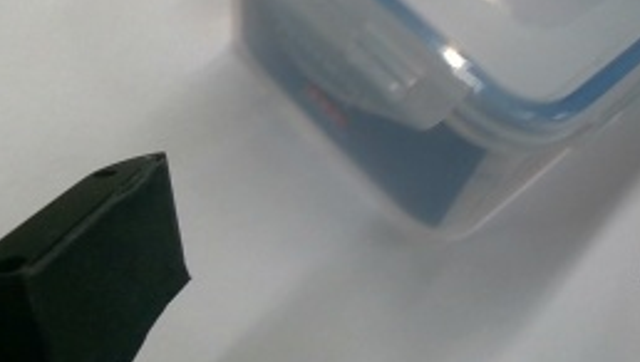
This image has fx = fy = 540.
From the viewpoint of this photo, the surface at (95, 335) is 0.076 metres away.
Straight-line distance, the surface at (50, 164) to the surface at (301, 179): 0.073 metres.
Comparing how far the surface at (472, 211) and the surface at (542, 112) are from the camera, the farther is the surface at (472, 211).
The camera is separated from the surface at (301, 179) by 0.175 metres.
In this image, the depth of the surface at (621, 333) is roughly 0.159 metres.
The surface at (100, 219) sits 0.078 metres from the camera.
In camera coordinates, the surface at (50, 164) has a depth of 0.165 metres.
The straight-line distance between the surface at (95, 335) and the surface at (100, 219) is 0.016 metres.
